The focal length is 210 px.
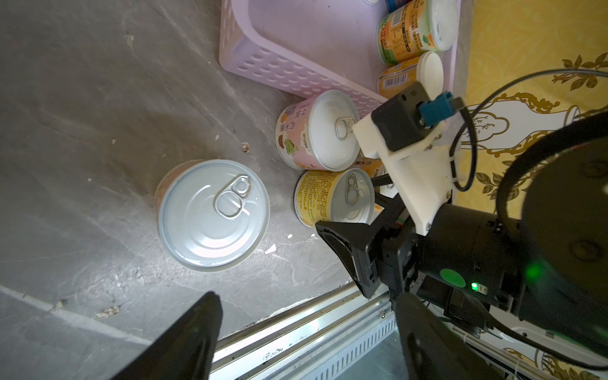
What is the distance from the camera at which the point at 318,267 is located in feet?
0.98

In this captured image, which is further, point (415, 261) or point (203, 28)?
point (203, 28)

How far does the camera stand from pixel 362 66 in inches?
12.66

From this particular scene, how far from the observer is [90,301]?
0.16 metres

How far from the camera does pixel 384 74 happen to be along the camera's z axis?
0.34 m

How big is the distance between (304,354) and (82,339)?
0.783ft

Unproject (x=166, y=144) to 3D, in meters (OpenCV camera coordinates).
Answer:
(-0.117, -0.031, 0.178)

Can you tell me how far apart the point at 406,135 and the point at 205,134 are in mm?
169

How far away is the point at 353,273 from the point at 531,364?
0.70m

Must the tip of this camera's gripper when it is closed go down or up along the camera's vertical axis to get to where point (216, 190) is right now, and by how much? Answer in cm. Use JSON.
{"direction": "up", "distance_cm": 4.6}

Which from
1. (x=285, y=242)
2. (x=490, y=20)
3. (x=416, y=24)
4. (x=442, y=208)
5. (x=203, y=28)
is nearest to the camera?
(x=442, y=208)

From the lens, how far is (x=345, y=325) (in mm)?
338

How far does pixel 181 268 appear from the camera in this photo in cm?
19.4

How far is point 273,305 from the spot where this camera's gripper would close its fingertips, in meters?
0.19

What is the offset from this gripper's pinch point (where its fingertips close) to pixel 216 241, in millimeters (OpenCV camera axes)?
(-64, -13, 56)

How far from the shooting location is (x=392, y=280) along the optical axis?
16.2cm

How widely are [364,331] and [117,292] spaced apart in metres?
0.36

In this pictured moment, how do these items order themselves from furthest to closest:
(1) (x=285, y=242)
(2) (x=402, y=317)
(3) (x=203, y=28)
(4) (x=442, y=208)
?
1. (1) (x=285, y=242)
2. (3) (x=203, y=28)
3. (4) (x=442, y=208)
4. (2) (x=402, y=317)

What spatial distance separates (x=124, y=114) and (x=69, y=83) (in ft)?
0.10

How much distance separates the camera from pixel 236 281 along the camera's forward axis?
0.23 m

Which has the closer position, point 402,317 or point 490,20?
point 402,317

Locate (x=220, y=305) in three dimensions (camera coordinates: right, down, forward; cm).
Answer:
(-4.1, 5.5, 10.3)

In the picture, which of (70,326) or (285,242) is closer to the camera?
(70,326)

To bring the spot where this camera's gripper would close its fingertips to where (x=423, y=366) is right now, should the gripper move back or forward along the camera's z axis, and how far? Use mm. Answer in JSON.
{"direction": "back", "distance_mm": 17}

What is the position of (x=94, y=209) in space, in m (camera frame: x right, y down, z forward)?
(-0.154, 0.017, 0.155)

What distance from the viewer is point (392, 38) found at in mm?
318

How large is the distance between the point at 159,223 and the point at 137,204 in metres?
0.06
